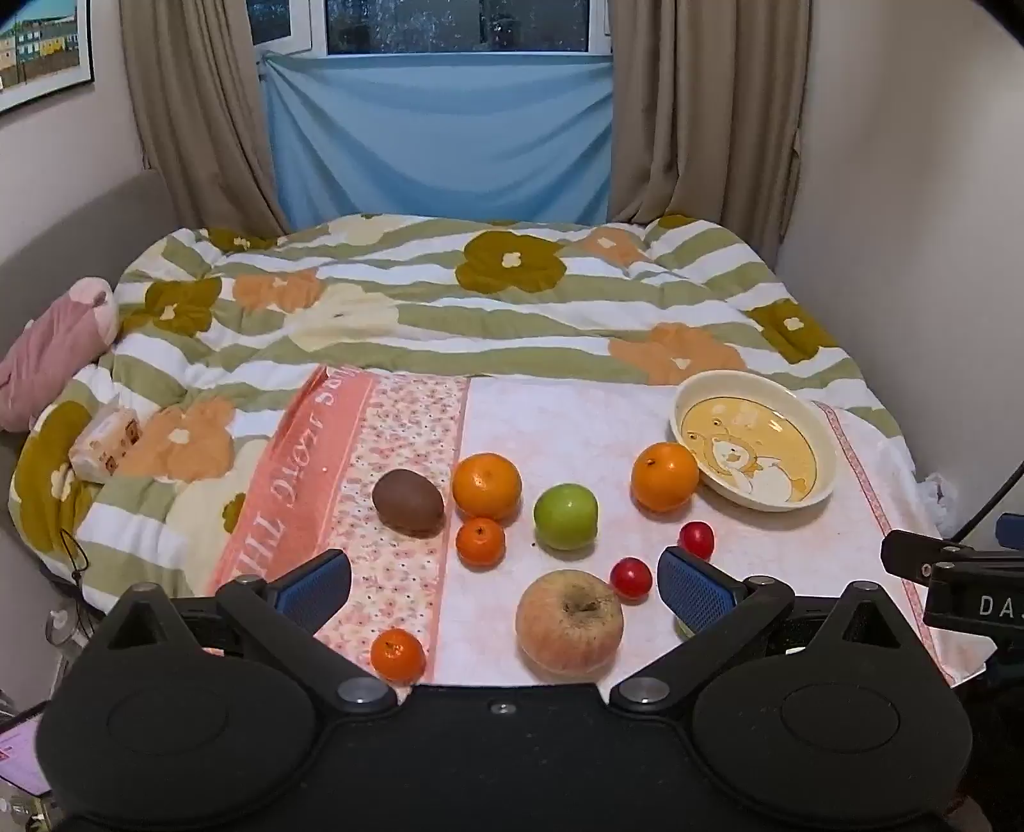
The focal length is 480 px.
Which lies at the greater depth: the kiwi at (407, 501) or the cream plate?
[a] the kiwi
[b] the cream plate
[b]

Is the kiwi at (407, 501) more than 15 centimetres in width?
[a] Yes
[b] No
[b]

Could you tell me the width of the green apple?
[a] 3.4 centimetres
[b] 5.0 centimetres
[b]

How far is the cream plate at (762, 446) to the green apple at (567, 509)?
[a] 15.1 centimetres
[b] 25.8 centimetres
[b]

